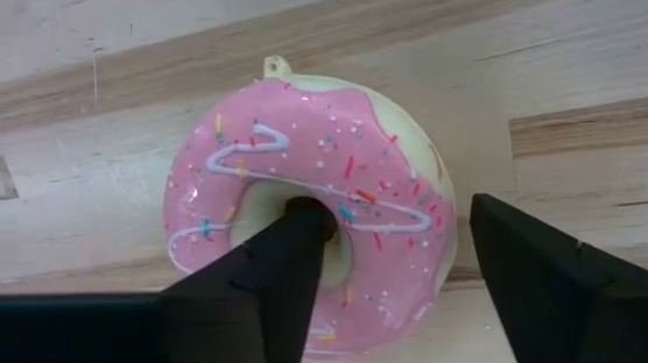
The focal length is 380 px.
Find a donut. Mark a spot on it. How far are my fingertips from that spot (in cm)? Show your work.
Where the fingertips would meet: at (408, 216), depth ≈ 10.9 cm
Donut: at (304, 135), depth ≈ 8.9 cm
Forward = object depth - fingertip depth = 8.9 - 10.9 = -2.0 cm
Right of the fingertips ≈ -2.6 cm
Down from the fingertips ≈ -2.2 cm
Total distance = √(forward² + right² + down²) = √((-2.0)² + (-2.6)² + (-2.2)²) = 3.9 cm
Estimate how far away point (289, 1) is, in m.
0.117
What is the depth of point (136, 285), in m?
0.156
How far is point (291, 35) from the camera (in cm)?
11.9
